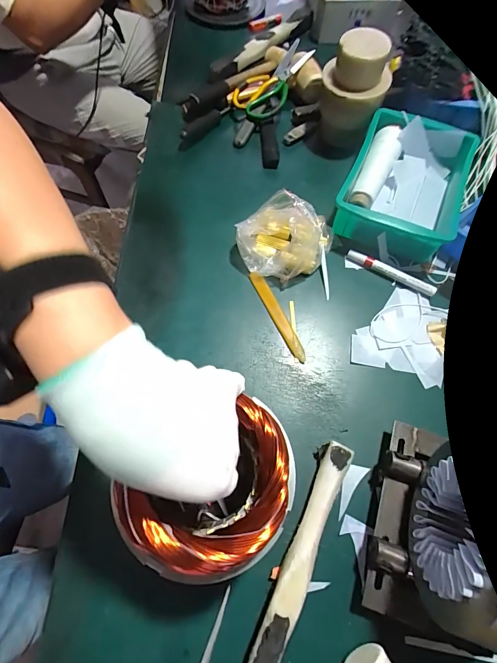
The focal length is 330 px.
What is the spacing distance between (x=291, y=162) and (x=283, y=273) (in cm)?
24.2

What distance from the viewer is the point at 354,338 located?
1.586 feet

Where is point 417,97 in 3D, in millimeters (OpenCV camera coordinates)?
(274, -379, 539)

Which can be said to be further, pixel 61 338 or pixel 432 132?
pixel 432 132

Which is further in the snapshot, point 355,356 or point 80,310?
point 355,356

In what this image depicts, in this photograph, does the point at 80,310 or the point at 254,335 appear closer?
the point at 80,310

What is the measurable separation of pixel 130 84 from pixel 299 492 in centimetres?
118.7

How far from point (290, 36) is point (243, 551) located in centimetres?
89.2

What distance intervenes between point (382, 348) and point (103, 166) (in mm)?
1589

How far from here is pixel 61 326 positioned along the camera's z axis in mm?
173

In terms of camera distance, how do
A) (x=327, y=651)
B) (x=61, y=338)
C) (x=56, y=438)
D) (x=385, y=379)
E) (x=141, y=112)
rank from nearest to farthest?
(x=61, y=338), (x=327, y=651), (x=385, y=379), (x=56, y=438), (x=141, y=112)

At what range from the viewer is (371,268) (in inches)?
20.54

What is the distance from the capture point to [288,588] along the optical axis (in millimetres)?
343

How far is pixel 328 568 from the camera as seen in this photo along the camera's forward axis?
0.374 meters

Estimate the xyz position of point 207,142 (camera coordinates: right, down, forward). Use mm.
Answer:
(-77, -360, 634)

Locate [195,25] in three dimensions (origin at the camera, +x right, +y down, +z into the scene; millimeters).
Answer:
(-121, -703, 764)

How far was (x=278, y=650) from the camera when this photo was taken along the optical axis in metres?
0.322

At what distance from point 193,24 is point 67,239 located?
2.853ft

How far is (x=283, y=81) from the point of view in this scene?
0.623 metres

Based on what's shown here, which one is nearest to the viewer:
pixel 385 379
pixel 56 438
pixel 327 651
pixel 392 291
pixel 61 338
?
pixel 61 338

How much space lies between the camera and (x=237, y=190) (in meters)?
0.602

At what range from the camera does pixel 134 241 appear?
57.3 cm

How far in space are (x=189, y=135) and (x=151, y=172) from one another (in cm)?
9.6
